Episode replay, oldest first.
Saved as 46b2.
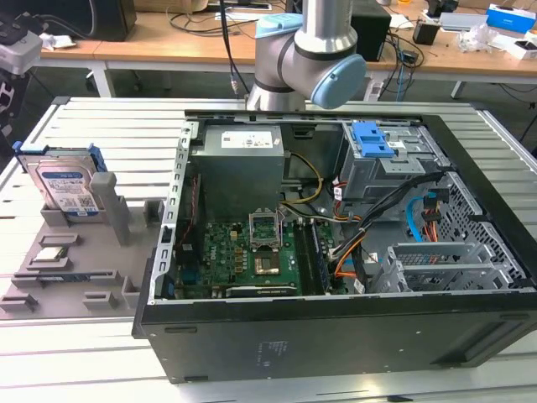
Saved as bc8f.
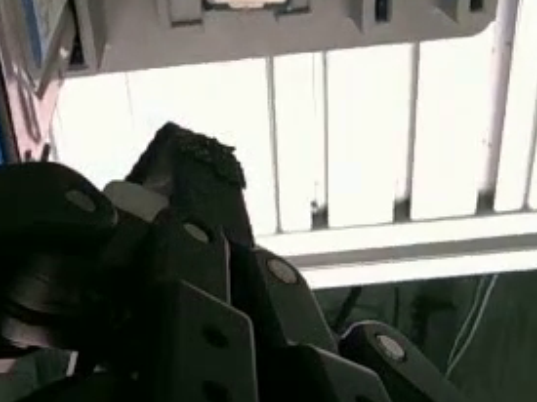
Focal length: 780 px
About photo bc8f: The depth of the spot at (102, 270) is 10.8cm.
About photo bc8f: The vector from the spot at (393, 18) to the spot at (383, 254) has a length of 12.6cm.
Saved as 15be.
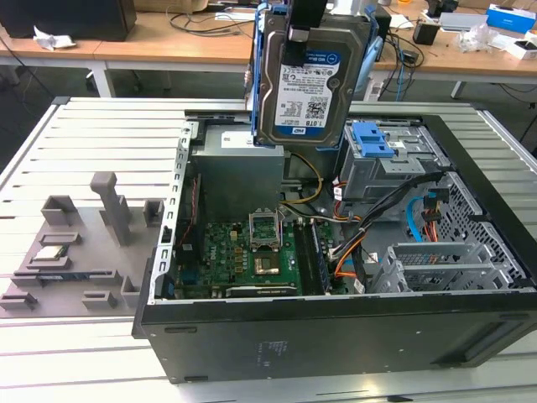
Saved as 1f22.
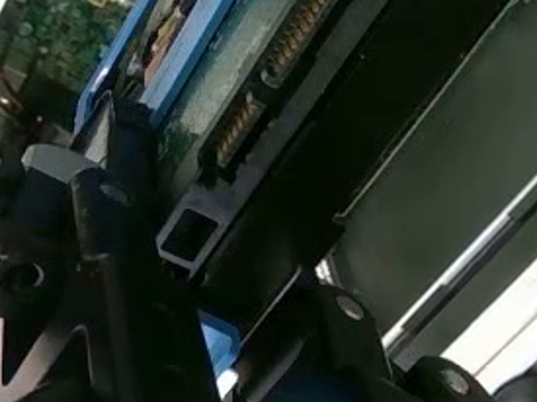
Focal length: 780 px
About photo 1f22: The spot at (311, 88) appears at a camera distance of 11.8cm.
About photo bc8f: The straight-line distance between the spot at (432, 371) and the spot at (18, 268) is 6.4cm.
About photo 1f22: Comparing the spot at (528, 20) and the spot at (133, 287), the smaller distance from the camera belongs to the spot at (133, 287).
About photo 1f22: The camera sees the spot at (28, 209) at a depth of 11.2cm.
